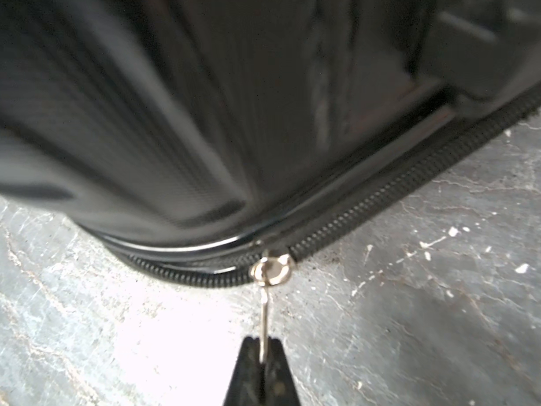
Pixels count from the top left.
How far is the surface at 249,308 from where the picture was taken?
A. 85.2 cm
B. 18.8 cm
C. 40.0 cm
B. 18.8 cm
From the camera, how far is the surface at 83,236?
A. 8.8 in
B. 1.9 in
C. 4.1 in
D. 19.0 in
A. 8.8 in
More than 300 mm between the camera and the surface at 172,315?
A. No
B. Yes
A. No
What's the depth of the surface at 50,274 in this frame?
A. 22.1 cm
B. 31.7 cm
A. 22.1 cm
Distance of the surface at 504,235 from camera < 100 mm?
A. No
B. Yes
A. No
